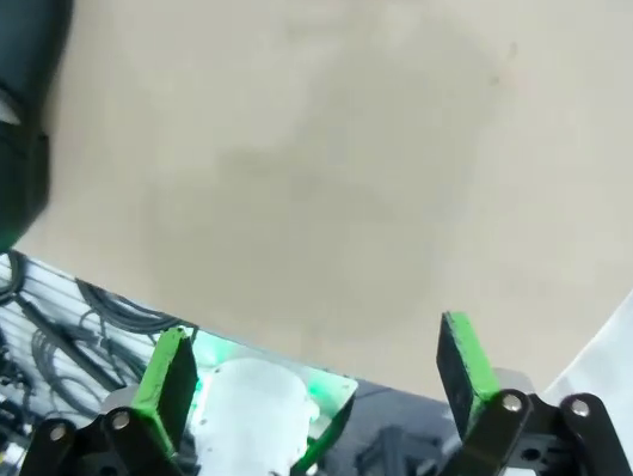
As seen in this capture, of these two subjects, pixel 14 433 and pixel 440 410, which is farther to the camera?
pixel 440 410

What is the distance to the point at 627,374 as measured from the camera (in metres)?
1.11

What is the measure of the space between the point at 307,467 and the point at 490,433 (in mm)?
506

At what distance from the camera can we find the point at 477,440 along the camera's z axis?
0.259 feet

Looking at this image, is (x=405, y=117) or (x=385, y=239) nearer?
(x=405, y=117)

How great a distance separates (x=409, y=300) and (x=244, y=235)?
0.13 meters

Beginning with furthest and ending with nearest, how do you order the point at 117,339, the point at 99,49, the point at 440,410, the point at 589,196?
the point at 440,410, the point at 117,339, the point at 589,196, the point at 99,49

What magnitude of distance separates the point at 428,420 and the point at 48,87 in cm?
194.2

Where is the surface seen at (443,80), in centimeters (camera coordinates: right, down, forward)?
(7.7, -9.4, 24.2)

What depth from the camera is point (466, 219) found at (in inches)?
11.29

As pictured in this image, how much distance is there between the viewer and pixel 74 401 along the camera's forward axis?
63.7cm

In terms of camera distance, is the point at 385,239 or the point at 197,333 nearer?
the point at 385,239

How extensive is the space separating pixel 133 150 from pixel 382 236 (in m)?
0.18

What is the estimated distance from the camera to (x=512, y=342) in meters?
0.34

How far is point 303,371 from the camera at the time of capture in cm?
55.7

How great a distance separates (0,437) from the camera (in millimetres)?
611

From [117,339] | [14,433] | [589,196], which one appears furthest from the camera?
[14,433]

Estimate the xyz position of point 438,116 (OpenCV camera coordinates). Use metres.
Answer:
(0.076, -0.075, 0.253)

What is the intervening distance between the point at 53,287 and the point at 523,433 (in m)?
0.60

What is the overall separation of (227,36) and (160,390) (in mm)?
205

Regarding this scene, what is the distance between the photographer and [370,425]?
72.36 inches

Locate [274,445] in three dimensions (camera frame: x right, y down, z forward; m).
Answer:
(-0.049, 0.241, 0.464)

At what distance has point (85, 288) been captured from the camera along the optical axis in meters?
0.50
